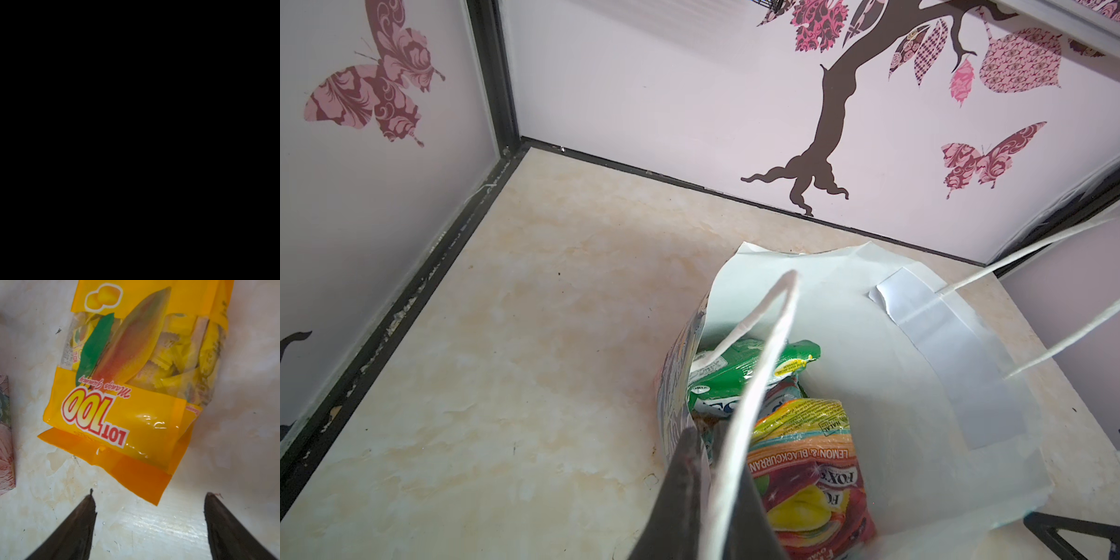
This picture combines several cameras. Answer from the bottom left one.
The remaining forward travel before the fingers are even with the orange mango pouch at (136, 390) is 0.046 m.
